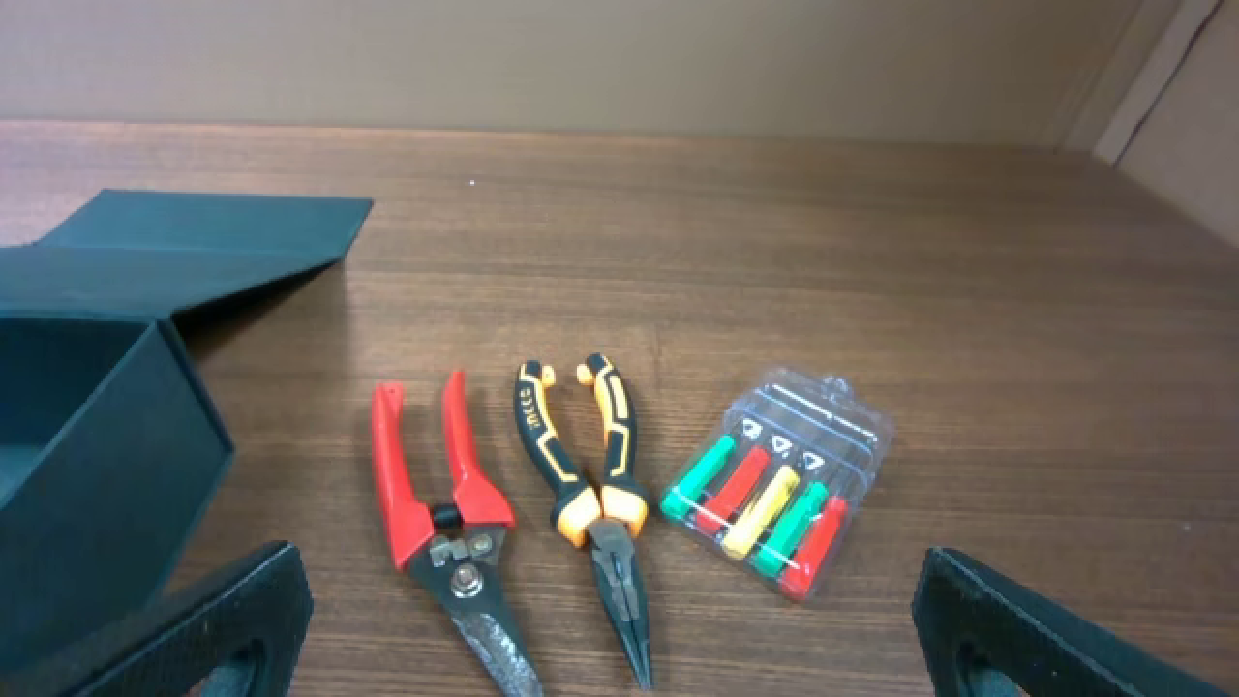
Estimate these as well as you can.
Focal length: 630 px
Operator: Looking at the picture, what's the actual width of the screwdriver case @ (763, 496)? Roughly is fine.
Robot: Around 7 cm across.
